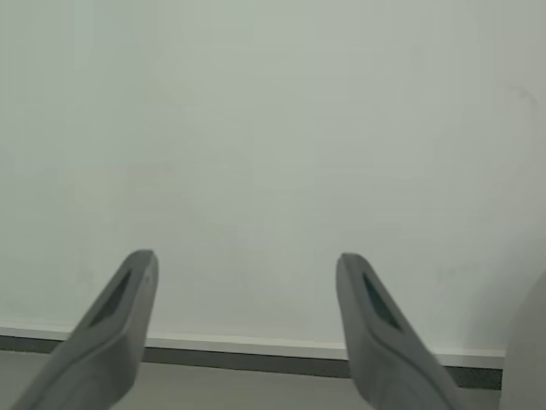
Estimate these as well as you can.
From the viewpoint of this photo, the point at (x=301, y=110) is 55.8 cm away.
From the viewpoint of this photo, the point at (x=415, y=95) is 52.3 cm away.
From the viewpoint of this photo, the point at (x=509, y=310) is 61.3 cm away.
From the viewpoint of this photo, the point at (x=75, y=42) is 58.1 cm away.
